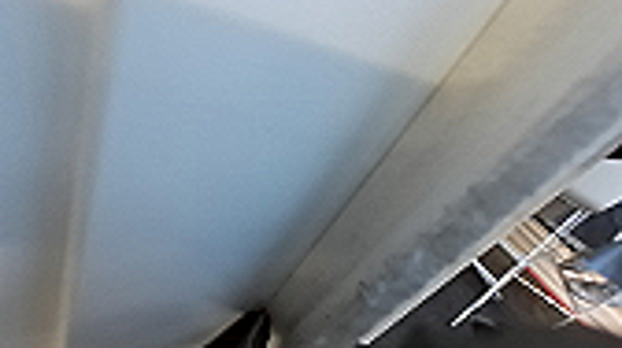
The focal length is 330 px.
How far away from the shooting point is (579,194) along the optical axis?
125.1cm

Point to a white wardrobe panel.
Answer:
[235, 161]
